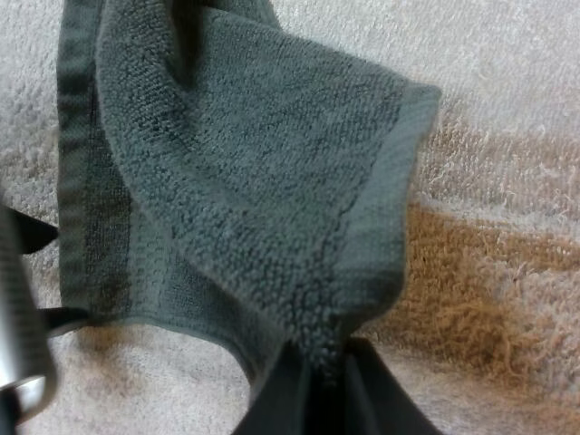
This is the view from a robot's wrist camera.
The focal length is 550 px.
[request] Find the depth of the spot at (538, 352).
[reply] 0.232 m, roughly.
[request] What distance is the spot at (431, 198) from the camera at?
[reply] About 0.244 m.
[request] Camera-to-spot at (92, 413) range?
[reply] It's about 0.286 m away.
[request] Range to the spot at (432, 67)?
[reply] 0.250 m.
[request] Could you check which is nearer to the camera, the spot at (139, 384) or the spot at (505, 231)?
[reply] The spot at (505, 231) is closer.
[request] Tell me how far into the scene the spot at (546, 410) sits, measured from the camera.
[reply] That's 0.228 m.
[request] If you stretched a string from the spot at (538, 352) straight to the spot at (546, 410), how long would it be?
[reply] Roughly 0.023 m in a straight line.
